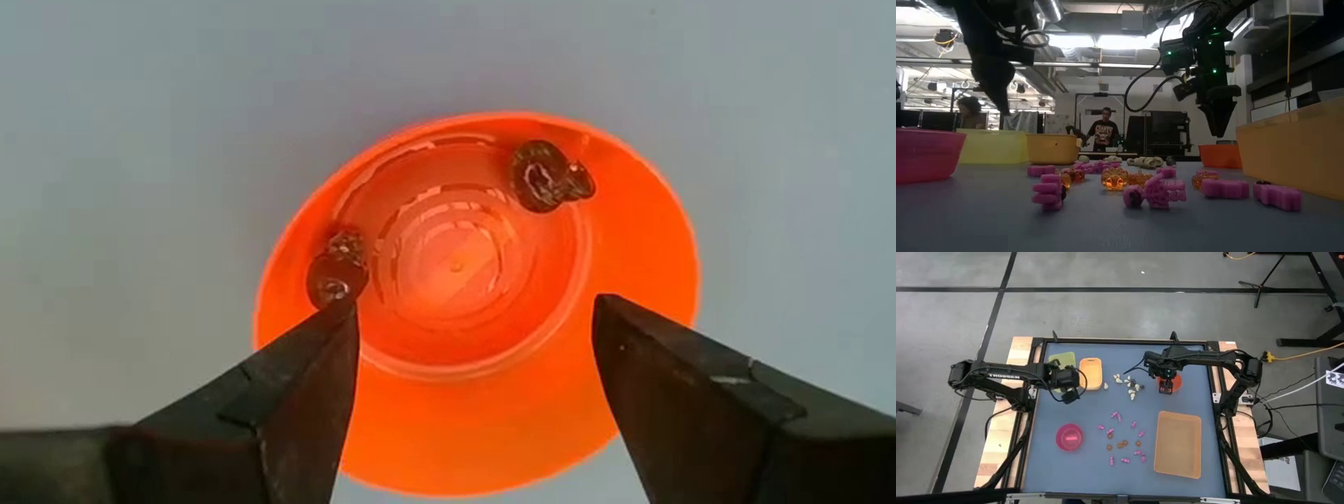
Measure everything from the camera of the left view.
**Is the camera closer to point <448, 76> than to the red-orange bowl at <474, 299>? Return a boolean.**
True

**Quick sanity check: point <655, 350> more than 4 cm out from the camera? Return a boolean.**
True

